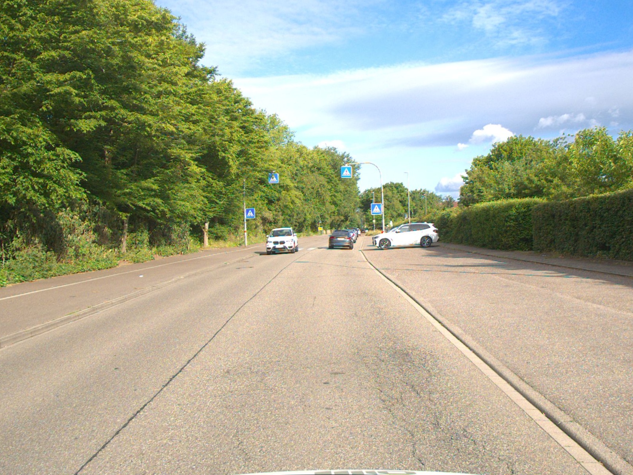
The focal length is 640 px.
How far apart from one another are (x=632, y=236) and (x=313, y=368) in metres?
15.0

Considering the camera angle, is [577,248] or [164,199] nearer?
[577,248]

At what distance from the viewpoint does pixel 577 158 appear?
23.5 m

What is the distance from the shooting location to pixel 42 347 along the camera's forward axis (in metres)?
9.04

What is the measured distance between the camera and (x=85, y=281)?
62.4 feet

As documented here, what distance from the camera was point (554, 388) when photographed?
5.82 meters

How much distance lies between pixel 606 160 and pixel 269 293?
47.5 feet

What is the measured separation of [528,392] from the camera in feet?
19.1

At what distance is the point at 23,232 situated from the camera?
72.2 feet

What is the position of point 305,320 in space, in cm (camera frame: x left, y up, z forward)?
(18, -127, 1023)

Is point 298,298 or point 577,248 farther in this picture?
point 577,248

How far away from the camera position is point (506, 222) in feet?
100

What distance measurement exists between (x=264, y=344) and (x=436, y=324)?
285cm

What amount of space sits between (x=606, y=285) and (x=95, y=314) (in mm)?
10412

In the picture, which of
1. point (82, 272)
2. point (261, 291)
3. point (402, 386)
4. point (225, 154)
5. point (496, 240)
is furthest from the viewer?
point (225, 154)

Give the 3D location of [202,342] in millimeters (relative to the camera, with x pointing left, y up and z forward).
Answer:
(1507, -1331, 8521)

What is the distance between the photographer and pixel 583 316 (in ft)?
31.2

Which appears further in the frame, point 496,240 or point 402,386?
point 496,240

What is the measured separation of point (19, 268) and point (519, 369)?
16787 millimetres

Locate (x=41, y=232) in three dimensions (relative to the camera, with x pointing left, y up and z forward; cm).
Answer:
(972, 15, 2282)

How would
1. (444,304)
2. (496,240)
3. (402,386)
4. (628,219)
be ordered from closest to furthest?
(402,386) → (444,304) → (628,219) → (496,240)

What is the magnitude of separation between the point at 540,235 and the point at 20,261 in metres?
20.2

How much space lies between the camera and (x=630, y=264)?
57.6 ft
